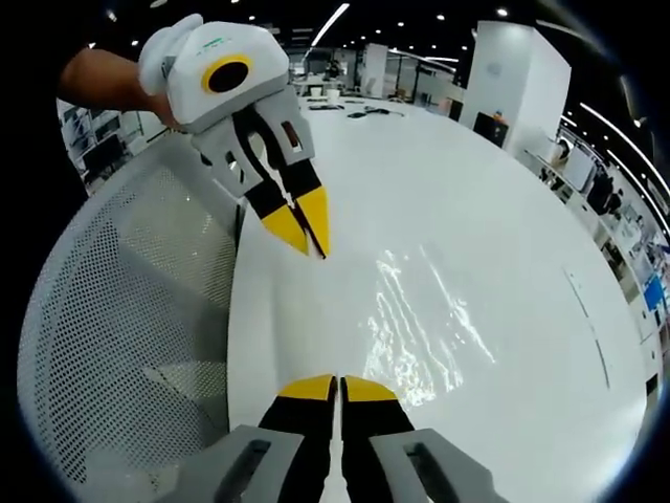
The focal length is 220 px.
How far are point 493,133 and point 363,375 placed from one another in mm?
2671

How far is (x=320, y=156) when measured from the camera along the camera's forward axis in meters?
0.423

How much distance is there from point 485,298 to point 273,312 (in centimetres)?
24.0

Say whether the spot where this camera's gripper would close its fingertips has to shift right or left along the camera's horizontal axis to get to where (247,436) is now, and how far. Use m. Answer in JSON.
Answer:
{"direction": "left", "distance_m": 0.038}

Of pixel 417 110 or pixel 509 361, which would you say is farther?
pixel 417 110

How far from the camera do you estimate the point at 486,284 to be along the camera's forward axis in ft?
0.770

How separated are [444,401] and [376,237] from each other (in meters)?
0.202

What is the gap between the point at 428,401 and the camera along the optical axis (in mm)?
151

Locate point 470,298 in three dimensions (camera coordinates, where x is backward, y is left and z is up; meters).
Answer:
(-0.221, -0.156, -0.033)

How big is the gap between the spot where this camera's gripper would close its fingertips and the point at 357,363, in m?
0.052

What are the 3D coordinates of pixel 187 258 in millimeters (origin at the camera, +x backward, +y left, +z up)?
(-200, 161, 12)

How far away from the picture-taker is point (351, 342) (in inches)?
7.29

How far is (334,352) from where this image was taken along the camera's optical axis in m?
0.178

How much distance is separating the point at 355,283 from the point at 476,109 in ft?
9.925

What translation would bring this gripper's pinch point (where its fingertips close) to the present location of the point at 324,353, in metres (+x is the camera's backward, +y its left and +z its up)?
(-0.049, 0.022, -0.016)

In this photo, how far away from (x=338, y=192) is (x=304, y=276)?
17.0 cm

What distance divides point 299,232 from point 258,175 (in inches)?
1.97

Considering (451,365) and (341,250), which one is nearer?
(451,365)

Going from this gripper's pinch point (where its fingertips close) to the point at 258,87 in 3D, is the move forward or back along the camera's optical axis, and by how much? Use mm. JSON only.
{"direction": "back", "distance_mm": 29}

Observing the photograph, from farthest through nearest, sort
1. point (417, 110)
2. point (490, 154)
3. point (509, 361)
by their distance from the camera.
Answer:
point (417, 110)
point (490, 154)
point (509, 361)

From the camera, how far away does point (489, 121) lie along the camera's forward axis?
155.0 cm

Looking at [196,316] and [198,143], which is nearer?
[198,143]

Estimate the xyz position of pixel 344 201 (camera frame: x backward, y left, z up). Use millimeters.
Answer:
(-316, -13, 100)

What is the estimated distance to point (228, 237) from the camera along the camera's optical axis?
0.268 meters

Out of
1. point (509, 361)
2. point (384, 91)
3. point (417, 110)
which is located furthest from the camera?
point (384, 91)

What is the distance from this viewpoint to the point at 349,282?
22.6 centimetres

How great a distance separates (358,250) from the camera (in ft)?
0.833
